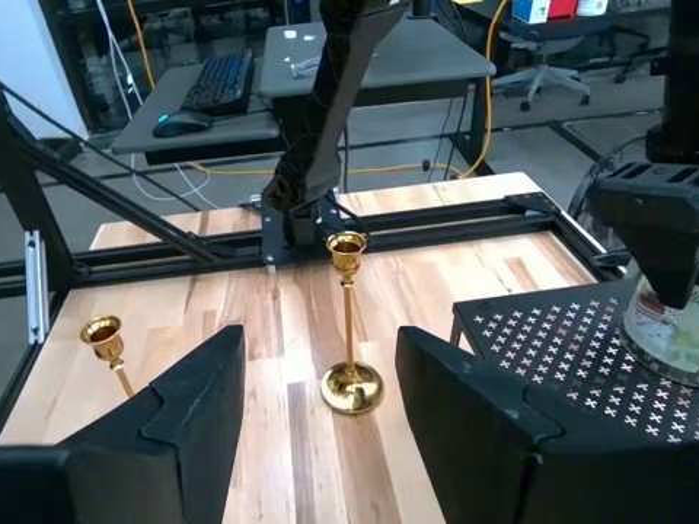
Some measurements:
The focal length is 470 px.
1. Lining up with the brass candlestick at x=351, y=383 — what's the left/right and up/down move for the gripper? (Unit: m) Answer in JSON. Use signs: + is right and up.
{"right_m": 0.060, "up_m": -0.242}
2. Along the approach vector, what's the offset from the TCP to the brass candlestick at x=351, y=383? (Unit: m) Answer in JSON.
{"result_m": 0.329}
